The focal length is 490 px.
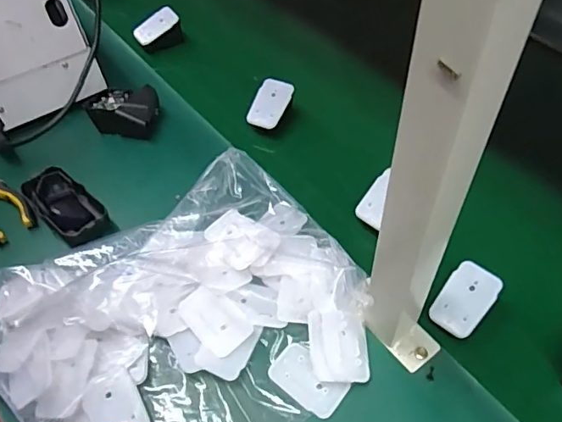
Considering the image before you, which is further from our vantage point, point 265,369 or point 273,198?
point 273,198

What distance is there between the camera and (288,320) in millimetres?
473

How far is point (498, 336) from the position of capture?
17.90 inches

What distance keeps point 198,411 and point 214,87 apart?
1.782ft

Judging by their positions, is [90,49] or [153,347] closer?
[153,347]

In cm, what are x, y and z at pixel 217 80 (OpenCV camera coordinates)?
(-10.2, -21.1, 81.8)

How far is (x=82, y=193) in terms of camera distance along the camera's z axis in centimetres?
58.3

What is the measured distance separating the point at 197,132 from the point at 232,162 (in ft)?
0.453

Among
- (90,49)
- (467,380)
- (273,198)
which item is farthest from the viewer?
(90,49)

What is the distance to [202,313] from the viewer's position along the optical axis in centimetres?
46.7

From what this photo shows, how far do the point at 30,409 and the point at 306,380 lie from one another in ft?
0.770

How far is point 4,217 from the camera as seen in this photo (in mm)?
586

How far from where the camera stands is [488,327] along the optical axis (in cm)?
45.9

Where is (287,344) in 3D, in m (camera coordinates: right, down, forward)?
(0.007, 0.126, 0.463)

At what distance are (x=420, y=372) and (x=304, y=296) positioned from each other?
0.128 m

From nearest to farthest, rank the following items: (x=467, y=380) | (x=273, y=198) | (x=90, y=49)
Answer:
(x=467, y=380), (x=273, y=198), (x=90, y=49)

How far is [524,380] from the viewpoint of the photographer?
0.427m

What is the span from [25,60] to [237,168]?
29.4 centimetres

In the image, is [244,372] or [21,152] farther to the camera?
[21,152]

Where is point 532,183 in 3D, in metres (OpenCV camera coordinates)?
(0.286, -0.031, 0.547)

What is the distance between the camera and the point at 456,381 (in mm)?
429

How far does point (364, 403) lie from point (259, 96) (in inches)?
15.76

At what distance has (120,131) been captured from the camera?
0.653m
